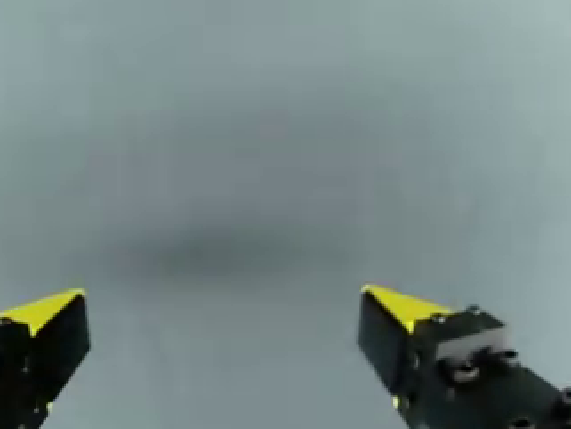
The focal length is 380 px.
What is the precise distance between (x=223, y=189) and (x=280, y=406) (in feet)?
0.48

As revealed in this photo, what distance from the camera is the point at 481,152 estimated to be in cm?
22.1

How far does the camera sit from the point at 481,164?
221mm

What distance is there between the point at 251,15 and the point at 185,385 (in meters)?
0.24

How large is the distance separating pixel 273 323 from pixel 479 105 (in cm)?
18.8

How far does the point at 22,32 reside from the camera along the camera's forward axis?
0.639 ft

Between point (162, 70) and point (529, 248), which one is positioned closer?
point (162, 70)

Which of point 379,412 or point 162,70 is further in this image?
point 379,412

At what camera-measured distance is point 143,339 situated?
8.52 inches

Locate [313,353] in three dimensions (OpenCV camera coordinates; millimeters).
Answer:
(20, 86, 223)

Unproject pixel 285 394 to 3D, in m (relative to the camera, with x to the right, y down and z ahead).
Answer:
(0.004, 0.116, 0.224)

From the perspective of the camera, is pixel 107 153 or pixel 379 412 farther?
pixel 379 412

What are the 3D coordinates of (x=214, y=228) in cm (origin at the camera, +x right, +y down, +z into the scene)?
(-4.0, 0.8, 21.4)

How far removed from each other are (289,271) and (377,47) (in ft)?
0.47

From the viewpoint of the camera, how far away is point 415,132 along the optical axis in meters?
0.22

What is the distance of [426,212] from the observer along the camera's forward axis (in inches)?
8.69

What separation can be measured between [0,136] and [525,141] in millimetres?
364

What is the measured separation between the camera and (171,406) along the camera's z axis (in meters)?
0.22

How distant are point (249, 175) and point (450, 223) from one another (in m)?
0.13

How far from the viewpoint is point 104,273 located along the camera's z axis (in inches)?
8.35

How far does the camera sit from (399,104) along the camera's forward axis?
21.5cm
